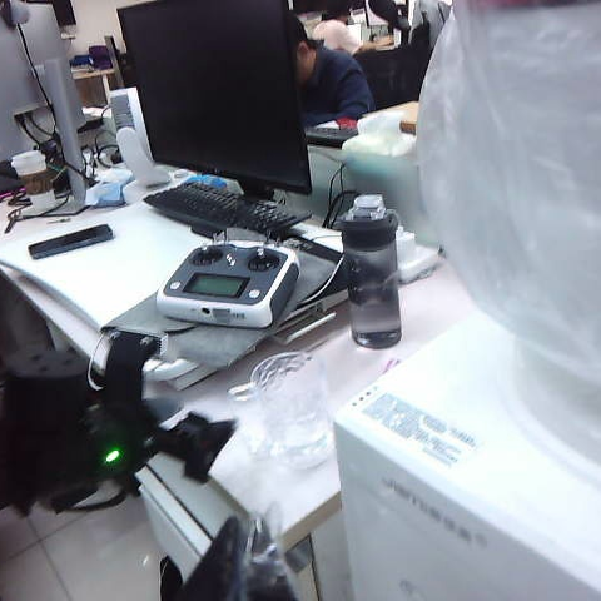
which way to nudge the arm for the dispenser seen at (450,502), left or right right
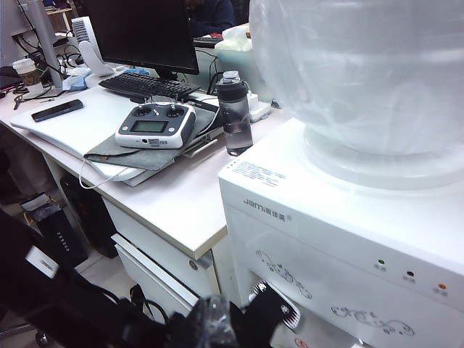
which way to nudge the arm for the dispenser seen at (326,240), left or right right
